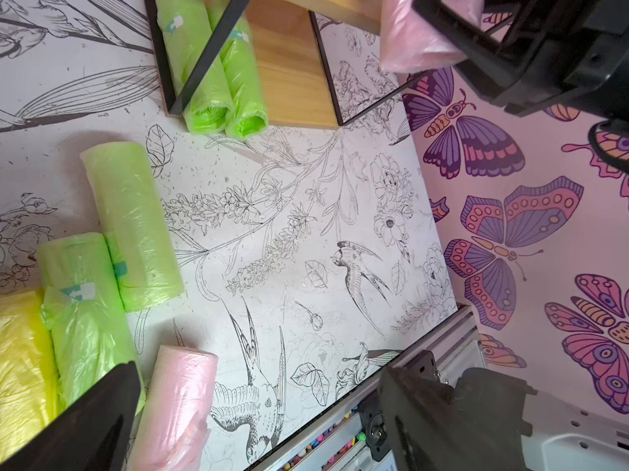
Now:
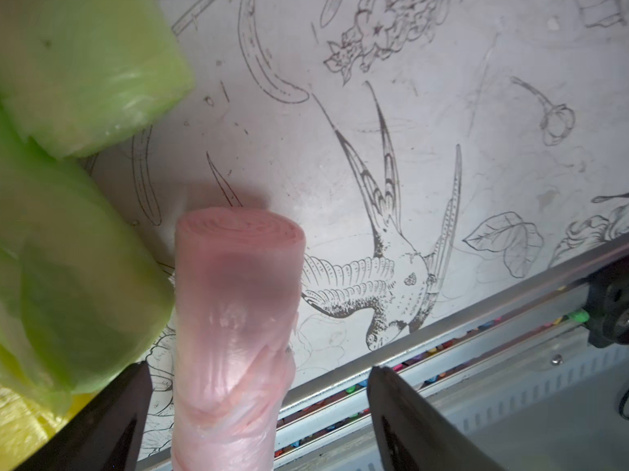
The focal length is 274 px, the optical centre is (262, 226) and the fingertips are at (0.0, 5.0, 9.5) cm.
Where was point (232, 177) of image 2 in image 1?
[183, 331]
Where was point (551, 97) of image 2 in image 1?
[311, 310]
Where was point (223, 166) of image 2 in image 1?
[179, 325]
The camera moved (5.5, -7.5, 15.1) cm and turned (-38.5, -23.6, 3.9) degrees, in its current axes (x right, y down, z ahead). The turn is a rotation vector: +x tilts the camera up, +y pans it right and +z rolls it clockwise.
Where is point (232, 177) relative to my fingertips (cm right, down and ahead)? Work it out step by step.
Same point in image 1: (183, 331)
Lens distortion: small
Corrected for the turn = (183, 331) rotated by (38.5, 23.6, -3.9) degrees = (303, 138)
Parallax in x = 303 - 232 = 71 px
Pixels from centre = 303 - 262 = 41 px
Depth = (focal length * move right - pixels from centre * move ahead) / parallax = (274 * 5.5 - 41 * 15.1) / 71 = (1507 - 619.1) / 71 = 887.9 / 71 = 12.5 cm
Right of the camera ~ -1.3 cm
Down from the camera ~ -2.1 cm
From the fingertips = (right, down, depth) - fingertips = (-1.3, -2.1, 12.5) - (0.0, 5.0, 9.5) = (-1.3, -7.1, 3.0) cm
If I closed now, would that point be between the fingertips? no
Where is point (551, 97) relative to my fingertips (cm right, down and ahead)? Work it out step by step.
Same point in image 1: (311, 310)
Lens distortion: small
Corrected for the turn = (311, 310) rotated by (38.5, 23.6, -3.9) degrees = (454, 104)
Parallax in x = 454 - 551 = -97 px
Pixels from centre = 454 - 262 = 192 px
Depth = (focal length * move right - pixels from centre * move ahead) / parallax = (274 * 5.5 - 192 * 15.1) / (-97) = (1507 - 2899.2) / (-97) = -1392.2 / (-97) = 14.4 cm
Right of the camera ~ 15.3 cm
Down from the camera ~ -6.4 cm
From the fingertips = (right, down, depth) - fingertips = (15.3, -6.4, 14.4) - (0.0, 5.0, 9.5) = (15.3, -11.4, 4.9) cm
If I closed now, would that point be between the fingertips? no
